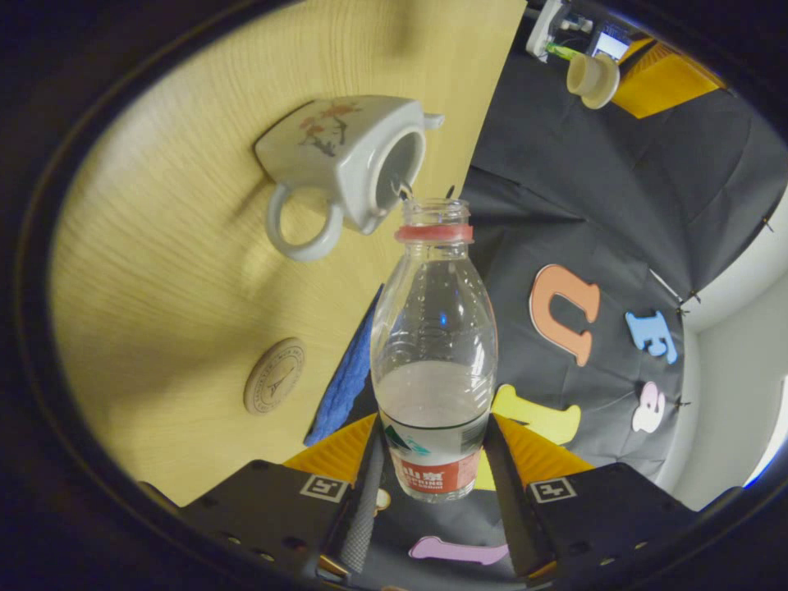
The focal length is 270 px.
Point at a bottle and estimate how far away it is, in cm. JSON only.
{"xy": [432, 339], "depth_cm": 9.6}
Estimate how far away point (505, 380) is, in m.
0.66
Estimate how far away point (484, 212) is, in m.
0.66
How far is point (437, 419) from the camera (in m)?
0.10
